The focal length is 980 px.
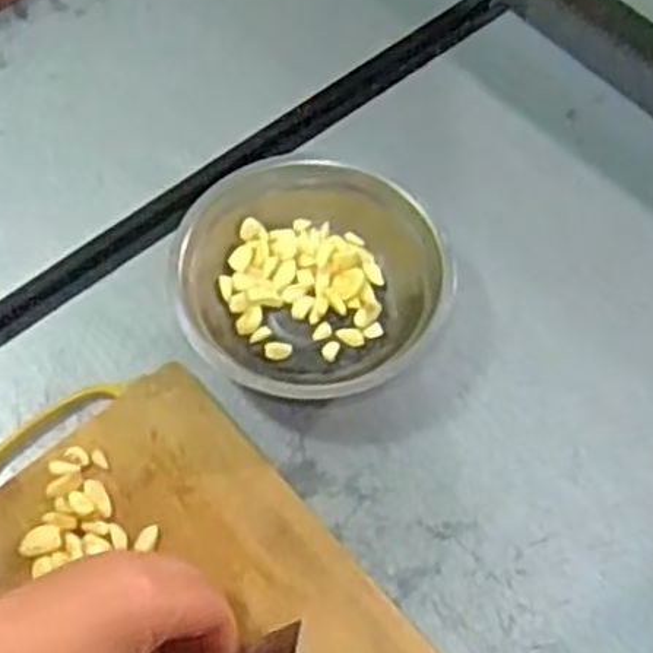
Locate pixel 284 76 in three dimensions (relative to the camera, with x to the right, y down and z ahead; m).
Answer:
(-0.031, -0.184, 0.712)

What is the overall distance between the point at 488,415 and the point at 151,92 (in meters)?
0.34

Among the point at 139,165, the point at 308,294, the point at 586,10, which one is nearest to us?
the point at 308,294

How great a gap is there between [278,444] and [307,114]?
0.26 meters

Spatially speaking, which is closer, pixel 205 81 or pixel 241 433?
pixel 241 433

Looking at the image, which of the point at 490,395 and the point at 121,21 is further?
the point at 121,21

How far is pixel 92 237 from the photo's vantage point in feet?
2.10

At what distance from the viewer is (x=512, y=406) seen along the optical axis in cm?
59.8

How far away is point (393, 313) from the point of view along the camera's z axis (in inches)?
24.44

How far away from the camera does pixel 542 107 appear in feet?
2.34

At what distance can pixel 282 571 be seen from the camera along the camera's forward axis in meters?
0.53

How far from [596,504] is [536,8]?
1.553ft

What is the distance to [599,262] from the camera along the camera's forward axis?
2.151 feet

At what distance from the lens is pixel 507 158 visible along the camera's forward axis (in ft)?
2.26

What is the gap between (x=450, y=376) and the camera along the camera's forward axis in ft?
1.97

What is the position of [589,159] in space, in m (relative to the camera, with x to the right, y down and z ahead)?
(0.190, -0.120, 0.703)

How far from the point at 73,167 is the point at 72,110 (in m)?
0.05

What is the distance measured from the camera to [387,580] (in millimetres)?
541

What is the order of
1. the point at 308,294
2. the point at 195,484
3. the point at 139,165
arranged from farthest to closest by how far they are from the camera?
the point at 139,165 → the point at 308,294 → the point at 195,484

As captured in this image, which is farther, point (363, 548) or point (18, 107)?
point (18, 107)

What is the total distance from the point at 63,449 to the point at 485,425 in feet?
0.81

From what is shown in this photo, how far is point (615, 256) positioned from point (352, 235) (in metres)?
0.18

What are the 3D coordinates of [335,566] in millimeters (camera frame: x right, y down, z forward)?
(5, 128, 530)
